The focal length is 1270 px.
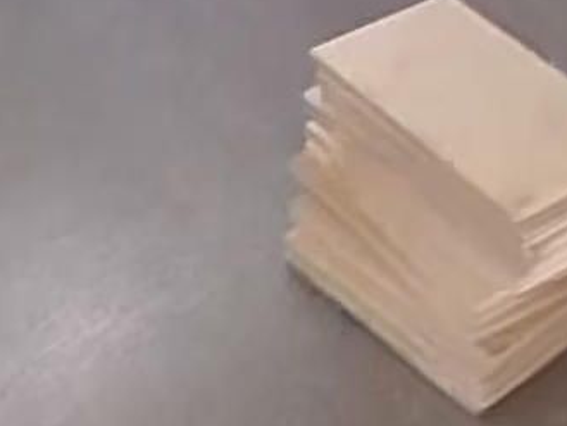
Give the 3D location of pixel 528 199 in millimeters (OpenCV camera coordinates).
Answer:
(135, -8, 698)

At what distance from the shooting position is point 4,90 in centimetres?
101.7

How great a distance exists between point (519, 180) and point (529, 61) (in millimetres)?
112

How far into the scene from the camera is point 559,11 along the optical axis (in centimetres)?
118.0

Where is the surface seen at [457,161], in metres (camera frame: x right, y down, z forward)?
(0.099, -0.029, 0.718)

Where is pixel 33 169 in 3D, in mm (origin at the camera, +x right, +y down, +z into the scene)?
(-183, -32, 946)

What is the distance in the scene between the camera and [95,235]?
2.994ft

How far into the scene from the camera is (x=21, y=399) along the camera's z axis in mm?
806

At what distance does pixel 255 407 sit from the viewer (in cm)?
80.3

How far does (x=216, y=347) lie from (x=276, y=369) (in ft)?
0.144

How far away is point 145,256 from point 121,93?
0.505 ft

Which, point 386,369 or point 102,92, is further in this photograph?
point 102,92

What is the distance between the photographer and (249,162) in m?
0.941

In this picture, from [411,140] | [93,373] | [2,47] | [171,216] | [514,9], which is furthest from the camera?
[514,9]

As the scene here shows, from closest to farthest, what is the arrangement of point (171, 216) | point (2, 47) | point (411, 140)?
point (411, 140), point (171, 216), point (2, 47)

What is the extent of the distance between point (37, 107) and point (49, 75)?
2.8cm

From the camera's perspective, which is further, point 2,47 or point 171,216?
point 2,47

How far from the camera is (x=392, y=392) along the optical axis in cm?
81.4

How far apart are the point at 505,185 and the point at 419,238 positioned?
0.094m

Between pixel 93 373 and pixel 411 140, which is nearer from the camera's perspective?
pixel 411 140

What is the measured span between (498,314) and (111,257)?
0.929ft

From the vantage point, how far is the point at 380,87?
0.779m

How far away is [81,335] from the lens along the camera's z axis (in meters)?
0.848
